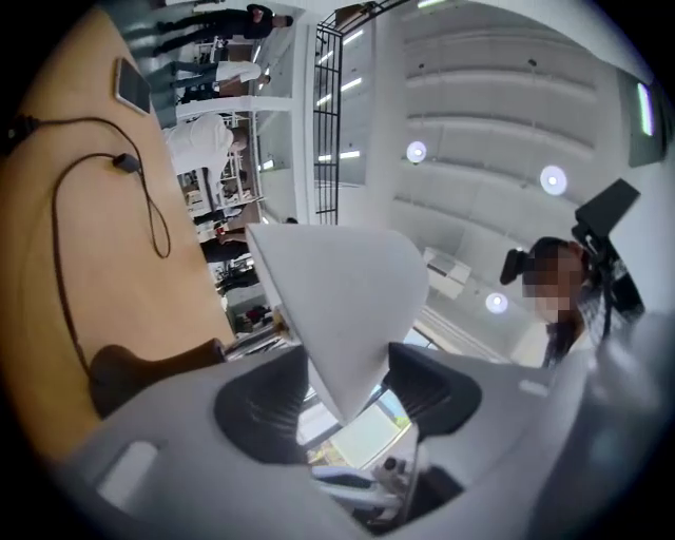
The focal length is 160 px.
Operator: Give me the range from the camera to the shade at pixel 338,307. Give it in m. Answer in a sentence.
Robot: The shade at pixel 338,307 sits about 0.1 metres away.
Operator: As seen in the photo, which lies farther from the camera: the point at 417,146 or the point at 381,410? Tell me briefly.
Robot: Looks like the point at 417,146.
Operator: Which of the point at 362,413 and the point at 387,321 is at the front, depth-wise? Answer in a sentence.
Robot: The point at 387,321 is closer to the camera.
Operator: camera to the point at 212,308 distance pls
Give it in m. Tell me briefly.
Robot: Approximately 0.5 metres.
